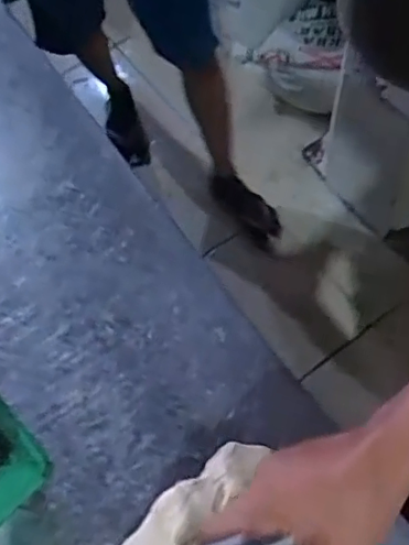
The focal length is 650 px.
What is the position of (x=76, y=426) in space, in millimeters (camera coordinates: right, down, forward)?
(-112, 137, 612)

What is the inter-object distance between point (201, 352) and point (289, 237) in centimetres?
105.8

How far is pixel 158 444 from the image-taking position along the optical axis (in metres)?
0.59

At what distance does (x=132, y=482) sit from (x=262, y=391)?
13.5 centimetres

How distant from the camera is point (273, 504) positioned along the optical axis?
38.6 cm

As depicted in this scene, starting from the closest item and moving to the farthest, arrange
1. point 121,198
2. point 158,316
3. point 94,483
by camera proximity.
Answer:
point 94,483, point 158,316, point 121,198

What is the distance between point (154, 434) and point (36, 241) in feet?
0.82

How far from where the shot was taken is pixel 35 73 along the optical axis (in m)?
0.83

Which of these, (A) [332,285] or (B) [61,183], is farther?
(A) [332,285]

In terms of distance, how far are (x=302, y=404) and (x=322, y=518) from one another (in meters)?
0.23

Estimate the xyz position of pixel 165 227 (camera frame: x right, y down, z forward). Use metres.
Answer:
(-0.040, -0.049, 0.694)

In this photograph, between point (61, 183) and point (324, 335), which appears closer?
point (61, 183)

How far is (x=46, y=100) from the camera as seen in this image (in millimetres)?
808

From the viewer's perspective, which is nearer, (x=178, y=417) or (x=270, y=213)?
(x=178, y=417)

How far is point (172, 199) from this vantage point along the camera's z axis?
5.708 feet

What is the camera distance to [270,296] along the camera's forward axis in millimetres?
1519

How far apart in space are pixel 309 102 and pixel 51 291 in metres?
1.23

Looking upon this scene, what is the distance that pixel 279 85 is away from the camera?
1697 mm

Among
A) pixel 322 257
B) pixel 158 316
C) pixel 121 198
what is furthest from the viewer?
pixel 322 257

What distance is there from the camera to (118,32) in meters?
1.93

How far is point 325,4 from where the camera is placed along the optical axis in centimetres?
169.5

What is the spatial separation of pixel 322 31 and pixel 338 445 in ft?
4.95

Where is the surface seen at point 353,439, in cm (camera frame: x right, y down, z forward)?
(9.1, 10.1, 39.4)
